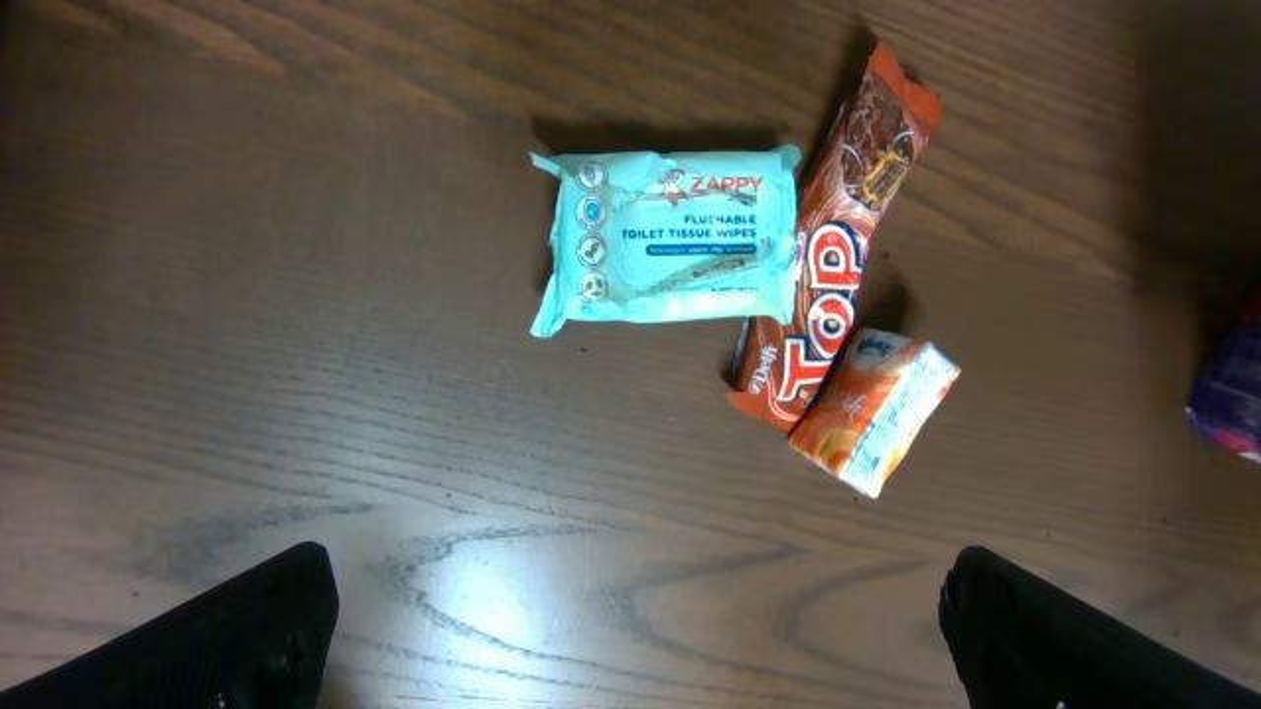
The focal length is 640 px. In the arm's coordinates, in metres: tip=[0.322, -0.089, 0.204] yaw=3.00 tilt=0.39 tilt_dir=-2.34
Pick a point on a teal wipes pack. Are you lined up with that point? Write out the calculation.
Teal wipes pack: pixel (672, 227)
Spot straight below the gripper: (528, 362)
Offset right in the image: about 0.060 m
Offset up in the image: about 0.062 m
Image right, in the arm's axes = (cos(yaw), sin(yaw)) = (cos(3.00), sin(3.00)) = (-0.990, 0.141)
Image up, in the arm's axes = (-sin(yaw), cos(yaw)) = (-0.141, -0.990)
Move = offset right * image right + offset up * image up = 0.060 * (-0.990, 0.141) + 0.062 * (-0.141, -0.990) = (-0.068, -0.053) m
Target = tip + move = (0.322, -0.089) + (-0.068, -0.053) = (0.254, -0.142) m
Distance to move = sqrt((-0.068)^2 + (-0.053)^2) = 0.086 m
Lined up (within 0.02 m)? 0.086 >= 0.02, so no
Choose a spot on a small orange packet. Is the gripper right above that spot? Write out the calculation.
Small orange packet: pixel (895, 375)
Spot straight below the gripper: (528, 362)
Offset right in the image: about 0.158 m
Offset up in the image: about -0.002 m
Image right, in the arm's axes = (cos(yaw), sin(yaw)) = (cos(3.00), sin(3.00)) = (-0.990, 0.141)
Image up, in the arm's axes = (-sin(yaw), cos(yaw)) = (-0.141, -0.990)
Move = offset right * image right + offset up * image up = 0.158 * (-0.990, 0.141) + (-0.002) * (-0.141, -0.990) = (-0.156, 0.024) m
Target = tip + move = (0.322, -0.089) + (-0.156, 0.024) = (0.166, -0.065) m
Distance to move = sqrt((-0.156)^2 + 0.024^2) = 0.158 m
Lined up (within 0.02 m)? 0.158 >= 0.02, so no
